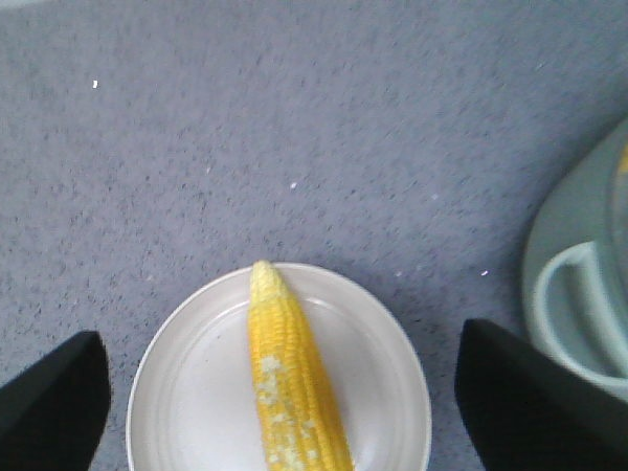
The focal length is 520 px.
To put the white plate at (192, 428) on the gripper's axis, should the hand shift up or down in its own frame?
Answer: Go down.
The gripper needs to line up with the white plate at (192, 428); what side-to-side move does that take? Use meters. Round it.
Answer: Close to 0.06 m to the left.
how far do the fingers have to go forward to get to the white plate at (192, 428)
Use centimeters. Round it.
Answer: 18 cm forward.
